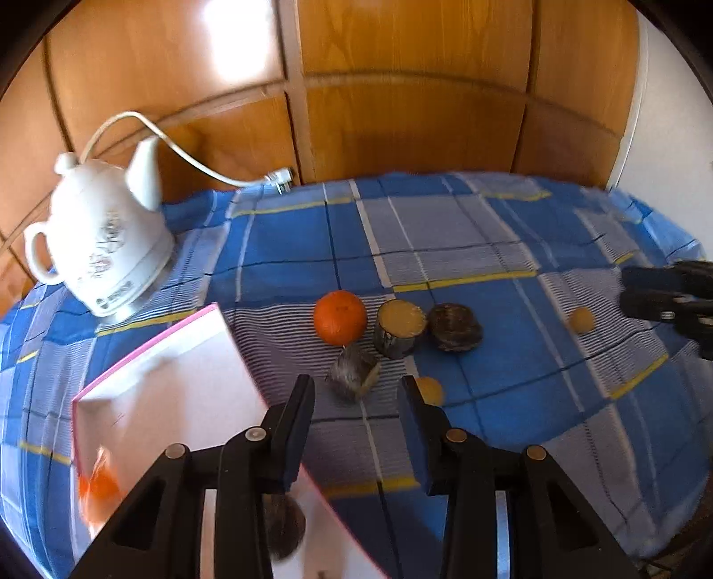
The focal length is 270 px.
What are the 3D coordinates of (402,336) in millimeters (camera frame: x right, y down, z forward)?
(32, 17, 178)

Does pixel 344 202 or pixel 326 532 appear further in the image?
pixel 344 202

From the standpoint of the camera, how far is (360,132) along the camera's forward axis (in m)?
0.33

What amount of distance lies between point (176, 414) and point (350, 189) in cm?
32.8

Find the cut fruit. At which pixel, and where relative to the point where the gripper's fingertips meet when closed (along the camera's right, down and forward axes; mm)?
(353, 373), offset (0, 2, 28)

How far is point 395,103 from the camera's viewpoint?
0.987 ft

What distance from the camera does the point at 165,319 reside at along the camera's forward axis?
22.1cm

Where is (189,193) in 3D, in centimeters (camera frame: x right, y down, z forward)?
(-26.0, -18.4, 34.6)

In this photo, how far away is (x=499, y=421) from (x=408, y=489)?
0.08 metres

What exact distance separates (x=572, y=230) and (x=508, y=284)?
20.5 cm

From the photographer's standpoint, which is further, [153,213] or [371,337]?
[153,213]

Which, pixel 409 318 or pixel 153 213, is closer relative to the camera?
pixel 409 318

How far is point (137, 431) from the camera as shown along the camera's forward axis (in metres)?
0.15

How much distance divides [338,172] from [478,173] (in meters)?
0.23

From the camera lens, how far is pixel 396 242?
27.6cm

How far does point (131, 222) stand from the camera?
195 millimetres

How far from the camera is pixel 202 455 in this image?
0.07 m

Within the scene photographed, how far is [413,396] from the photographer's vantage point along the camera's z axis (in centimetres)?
9.9
